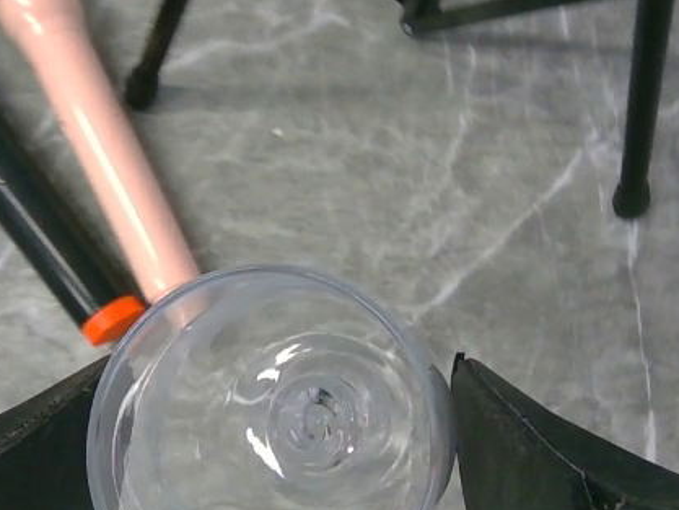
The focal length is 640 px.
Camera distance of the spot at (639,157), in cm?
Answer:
31.9 centimetres
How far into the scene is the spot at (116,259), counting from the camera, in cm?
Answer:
35.1 centimetres
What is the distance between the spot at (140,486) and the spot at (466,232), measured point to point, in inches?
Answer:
10.5 inches
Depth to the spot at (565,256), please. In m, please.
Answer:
0.362 metres
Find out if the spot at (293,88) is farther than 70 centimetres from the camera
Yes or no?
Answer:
No
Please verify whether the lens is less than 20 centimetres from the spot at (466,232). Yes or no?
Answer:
No
